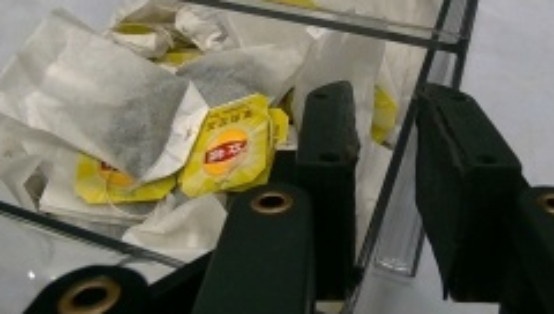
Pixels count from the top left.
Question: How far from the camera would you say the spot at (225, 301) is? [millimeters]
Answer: Approx. 55 millimeters

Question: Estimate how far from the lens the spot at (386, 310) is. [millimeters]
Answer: Approx. 181 millimeters

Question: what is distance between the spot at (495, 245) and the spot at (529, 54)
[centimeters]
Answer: Approx. 22.0 centimeters

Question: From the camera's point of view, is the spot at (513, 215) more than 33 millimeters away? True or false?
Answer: True

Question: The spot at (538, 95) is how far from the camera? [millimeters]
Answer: Approx. 237 millimeters

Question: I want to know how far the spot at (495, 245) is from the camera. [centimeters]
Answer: Approx. 7.6 centimeters

